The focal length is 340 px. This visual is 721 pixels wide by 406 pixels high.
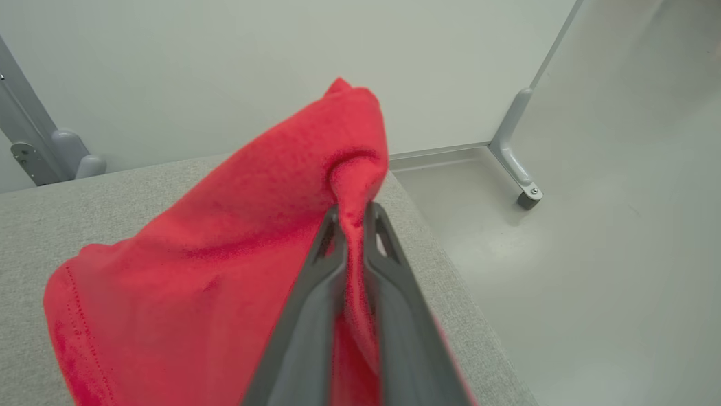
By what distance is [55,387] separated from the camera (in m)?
0.201

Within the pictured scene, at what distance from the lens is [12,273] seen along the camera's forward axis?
0.778ft

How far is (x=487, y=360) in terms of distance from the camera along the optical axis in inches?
10.97

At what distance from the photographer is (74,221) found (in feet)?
0.906

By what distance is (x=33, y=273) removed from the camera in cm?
24.1
